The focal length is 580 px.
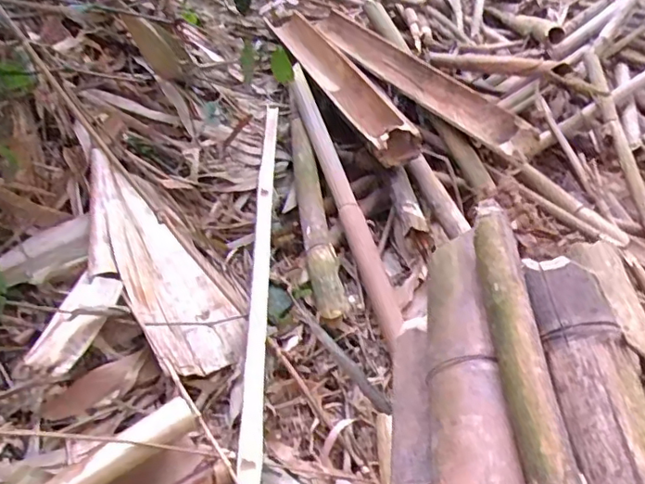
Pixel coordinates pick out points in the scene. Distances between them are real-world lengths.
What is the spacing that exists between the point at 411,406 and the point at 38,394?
434 millimetres

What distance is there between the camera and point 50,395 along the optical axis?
69.0cm

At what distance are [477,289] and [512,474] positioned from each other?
0.172 meters

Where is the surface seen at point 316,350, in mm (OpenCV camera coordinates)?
(-8, 150, 814)

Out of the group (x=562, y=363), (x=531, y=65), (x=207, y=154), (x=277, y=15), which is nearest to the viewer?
(x=562, y=363)

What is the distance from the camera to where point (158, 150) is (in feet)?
3.351

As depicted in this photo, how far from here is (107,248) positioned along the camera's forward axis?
79.9 cm

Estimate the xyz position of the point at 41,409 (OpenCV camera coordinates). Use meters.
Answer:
(-0.327, 0.194, 0.680)

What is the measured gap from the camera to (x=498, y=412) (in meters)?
0.481

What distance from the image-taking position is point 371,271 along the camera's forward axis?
924mm

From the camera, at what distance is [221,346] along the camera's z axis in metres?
0.791

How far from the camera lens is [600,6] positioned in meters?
1.426

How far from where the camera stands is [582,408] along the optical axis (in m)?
0.462

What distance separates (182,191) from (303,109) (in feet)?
0.992

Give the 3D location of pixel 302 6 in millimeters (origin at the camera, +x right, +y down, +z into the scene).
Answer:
(-58, -689, 1709)

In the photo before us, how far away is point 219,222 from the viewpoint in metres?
0.966

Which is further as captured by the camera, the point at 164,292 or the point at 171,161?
the point at 171,161

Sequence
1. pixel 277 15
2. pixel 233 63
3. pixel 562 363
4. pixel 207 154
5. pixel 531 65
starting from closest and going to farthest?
pixel 562 363
pixel 531 65
pixel 207 154
pixel 233 63
pixel 277 15

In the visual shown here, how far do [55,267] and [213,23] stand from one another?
825mm

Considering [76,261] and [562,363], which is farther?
[76,261]

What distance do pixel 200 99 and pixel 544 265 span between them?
2.674 feet

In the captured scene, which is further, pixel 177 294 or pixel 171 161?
pixel 171 161

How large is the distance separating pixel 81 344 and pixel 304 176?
479 mm
